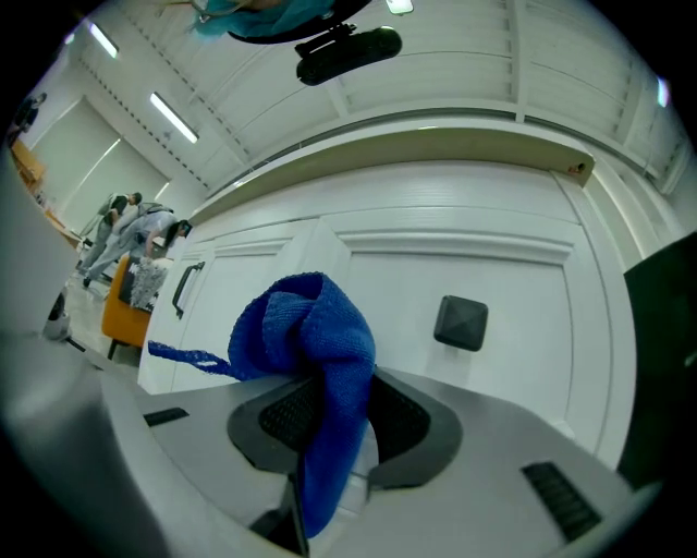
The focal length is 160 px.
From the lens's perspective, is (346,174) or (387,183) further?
(346,174)

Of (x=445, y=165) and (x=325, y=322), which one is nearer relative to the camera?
(x=325, y=322)

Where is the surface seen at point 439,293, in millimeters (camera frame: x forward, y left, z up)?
(114, -69, -6)

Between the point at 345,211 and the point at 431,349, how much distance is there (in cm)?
16.0

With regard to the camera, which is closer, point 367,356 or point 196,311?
point 367,356

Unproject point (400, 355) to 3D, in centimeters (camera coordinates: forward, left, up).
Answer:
(10.8, -3.7, -4.9)

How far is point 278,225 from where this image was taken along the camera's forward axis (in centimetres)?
21.7

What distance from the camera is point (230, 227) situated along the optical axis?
29.6 cm

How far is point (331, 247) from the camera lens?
16.0cm

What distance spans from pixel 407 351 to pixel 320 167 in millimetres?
270

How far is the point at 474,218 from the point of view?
117 millimetres

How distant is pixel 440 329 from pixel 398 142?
8.65 inches

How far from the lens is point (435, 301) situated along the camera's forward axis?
113 mm

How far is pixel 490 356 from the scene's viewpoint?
86 millimetres

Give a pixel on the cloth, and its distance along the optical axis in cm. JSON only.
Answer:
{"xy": [314, 349], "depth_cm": 8.1}

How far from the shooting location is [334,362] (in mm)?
84

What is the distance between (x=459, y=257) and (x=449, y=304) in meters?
0.049

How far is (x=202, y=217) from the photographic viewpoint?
1.350 ft

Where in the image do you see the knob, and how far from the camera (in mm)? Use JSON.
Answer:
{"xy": [461, 323], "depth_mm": 86}
